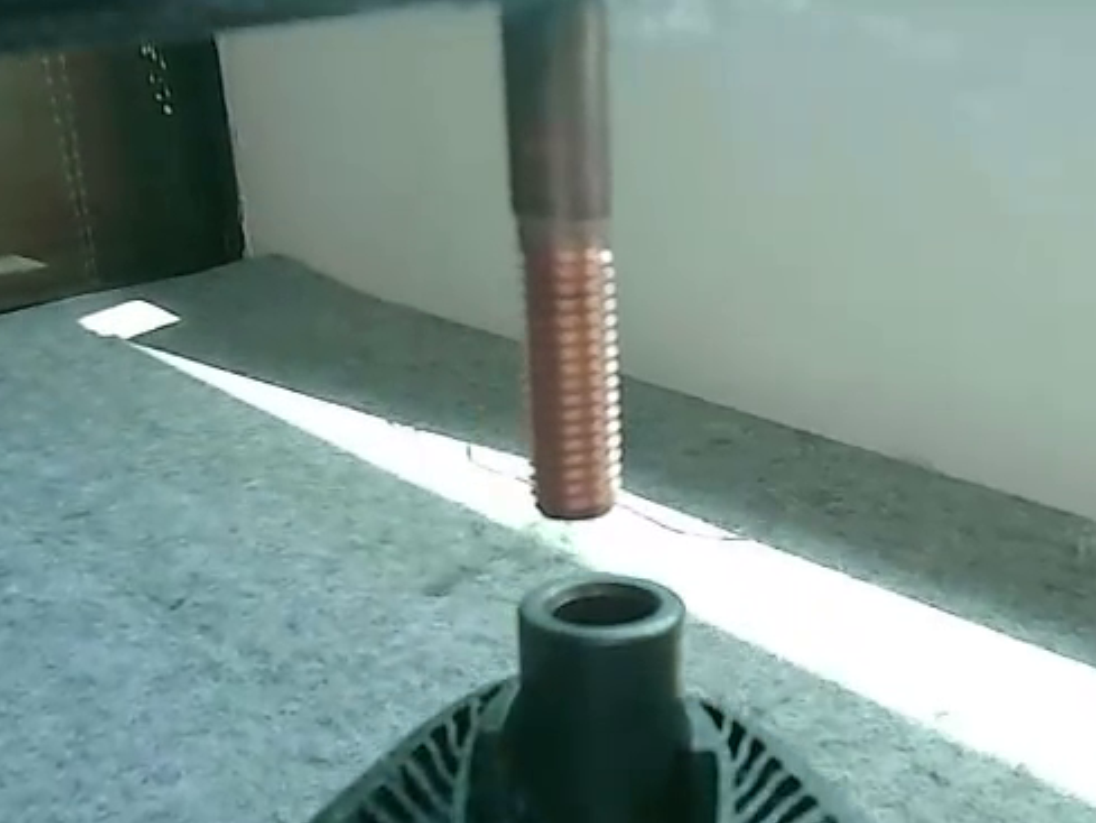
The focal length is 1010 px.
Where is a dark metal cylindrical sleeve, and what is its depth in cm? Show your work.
Location: (599, 732)
Opposite edges: (509, 747), (686, 747)
Span in the image = 686 - 509 = 177 px
True span: about 2.0 cm
Distance from the camera = focal length * true span / span in the image = 1010 * 2.0 / 177 = 11.4 cm
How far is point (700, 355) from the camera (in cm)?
56.5
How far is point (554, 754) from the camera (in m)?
0.112
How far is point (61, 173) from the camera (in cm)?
67.2
